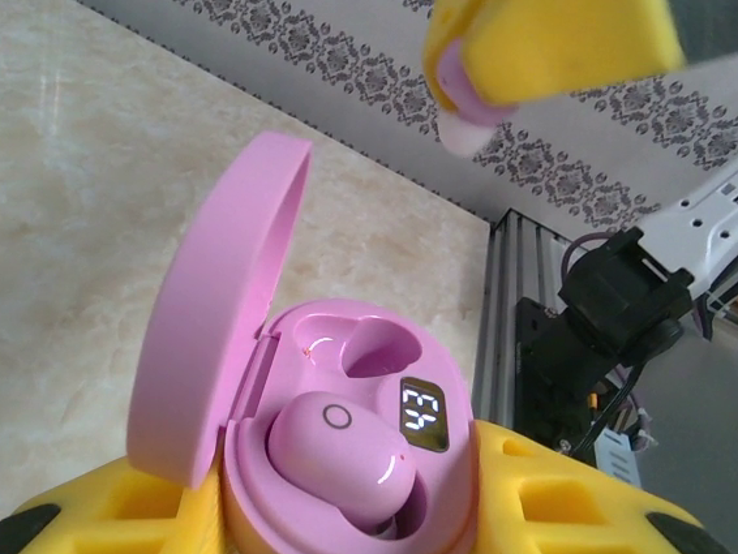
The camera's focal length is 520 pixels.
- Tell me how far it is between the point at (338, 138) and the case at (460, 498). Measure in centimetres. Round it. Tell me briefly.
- The distance separating the point at (338, 138) and the case at (460, 498) is roughly 71 cm.
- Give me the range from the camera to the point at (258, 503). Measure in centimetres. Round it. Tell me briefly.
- The camera is separated from the point at (258, 503) by 6 cm.
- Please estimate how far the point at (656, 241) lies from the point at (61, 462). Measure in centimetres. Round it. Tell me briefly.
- The 3D distance between the point at (656, 241) and the point at (61, 462) comes to 41 cm.
